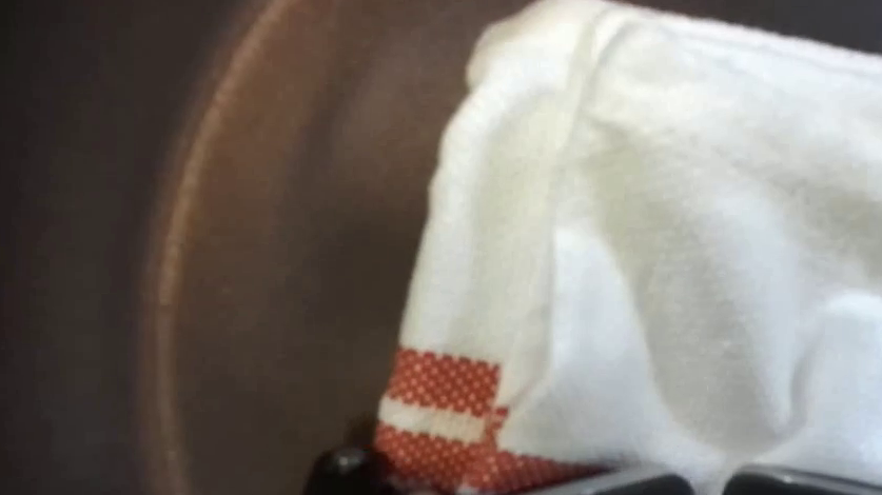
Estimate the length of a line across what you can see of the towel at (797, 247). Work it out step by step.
Physical size: about 7.1 cm
Opposite edges: (787, 465), (808, 42)
Apparent size = sqrt((808 - 787)^2 + (465 - 42)^2) = 424 px
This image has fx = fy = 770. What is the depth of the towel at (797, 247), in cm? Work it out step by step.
Distance = focal length * physical size / apparent size = 770 * 7.1 / 424 = 12.9 cm
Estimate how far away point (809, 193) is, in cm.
12.7
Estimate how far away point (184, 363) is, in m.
0.150
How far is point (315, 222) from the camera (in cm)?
14.7
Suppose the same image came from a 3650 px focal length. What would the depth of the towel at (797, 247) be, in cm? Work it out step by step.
Distance = focal length * physical size / apparent size = 3650 * 7.1 / 424 = 61.1 cm
